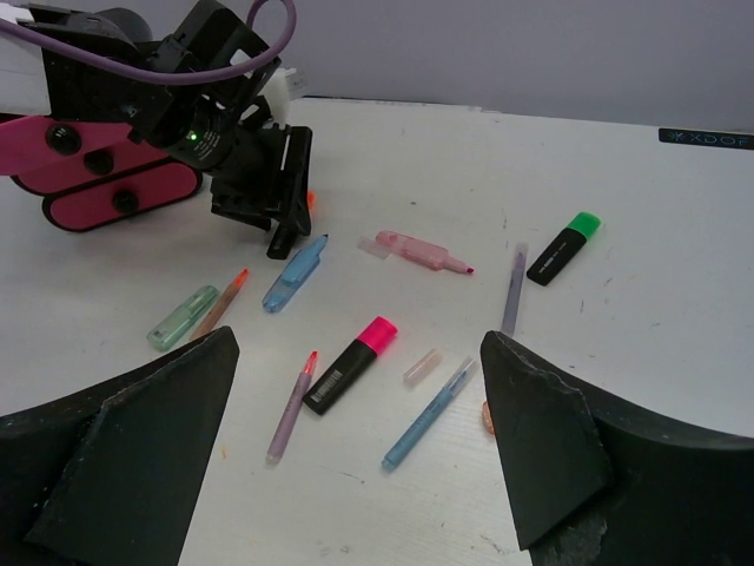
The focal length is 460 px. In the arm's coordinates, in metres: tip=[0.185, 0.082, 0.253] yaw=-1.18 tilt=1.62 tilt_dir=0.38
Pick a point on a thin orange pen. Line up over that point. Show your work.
Thin orange pen: pixel (233, 288)
Going straight down, the gripper lands at: (412, 537)
Gap right in the image ≈ -0.181 m
Gap up in the image ≈ 0.246 m
Image right, in the arm's axes = (cos(yaw), sin(yaw)) = (cos(-1.18), sin(-1.18)) = (0.381, -0.925)
Image up, in the arm's axes = (-sin(yaw), cos(yaw)) = (0.925, 0.381)
Move = gap right × image right + gap up × image up = -0.181 × (0.381, -0.925) + 0.246 × (0.925, 0.381) = (0.159, 0.261) m
New position = tip + move = (0.185, 0.082) + (0.159, 0.261) = (0.344, 0.343) m
Distance to move = √(0.159² + 0.261²) = 0.306 m
Lined up before the move (within 0.02 m)? 0.306 ≥ 0.02, so no
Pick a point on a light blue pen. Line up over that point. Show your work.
Light blue pen: pixel (464, 372)
Going straight down, the gripper lands at: (412, 537)
Gap right in the image ≈ 0.053 m
Gap up in the image ≈ 0.131 m
Image right, in the arm's axes = (cos(yaw), sin(yaw)) = (cos(-1.18), sin(-1.18)) = (0.381, -0.925)
Image up, in the arm's axes = (-sin(yaw), cos(yaw)) = (0.925, 0.381)
Move = gap right × image right + gap up × image up = 0.053 × (0.381, -0.925) + 0.131 × (0.925, 0.381) = (0.141, 0.001) m
New position = tip + move = (0.185, 0.082) + (0.141, 0.001) = (0.326, 0.083) m
Distance to move = √(0.141² + 0.001²) = 0.141 m
Lined up before the move (within 0.02 m)? 0.141 ≥ 0.02, so no
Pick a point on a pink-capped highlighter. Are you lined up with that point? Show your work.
Pink-capped highlighter: pixel (420, 252)
Going straight down, the gripper lands at: (412, 537)
Gap right in the image ≈ 0.022 m
Gap up in the image ≈ 0.273 m
Image right, in the arm's axes = (cos(yaw), sin(yaw)) = (cos(-1.18), sin(-1.18)) = (0.381, -0.925)
Image up, in the arm's axes = (-sin(yaw), cos(yaw)) = (0.925, 0.381)
Move = gap right × image right + gap up × image up = 0.022 × (0.381, -0.925) + 0.273 × (0.925, 0.381) = (0.261, 0.084) m
New position = tip + move = (0.185, 0.082) + (0.261, 0.084) = (0.446, 0.166) m
Distance to move = √(0.261² + 0.084²) = 0.274 m
Lined up (within 0.02 m)? 0.274 ≥ 0.02, so no
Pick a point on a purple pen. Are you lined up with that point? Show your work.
Purple pen: pixel (289, 418)
Going straight down, the gripper lands at: (412, 537)
Gap right in the image ≈ -0.101 m
Gap up in the image ≈ 0.094 m
Image right, in the arm's axes = (cos(yaw), sin(yaw)) = (cos(-1.18), sin(-1.18)) = (0.381, -0.925)
Image up, in the arm's axes = (-sin(yaw), cos(yaw)) = (0.925, 0.381)
Move = gap right × image right + gap up × image up = -0.101 × (0.381, -0.925) + 0.094 × (0.925, 0.381) = (0.048, 0.129) m
New position = tip + move = (0.185, 0.082) + (0.048, 0.129) = (0.233, 0.211) m
Distance to move = √(0.048² + 0.129²) = 0.138 m
Lined up (within 0.02 m)? 0.138 ≥ 0.02, so no
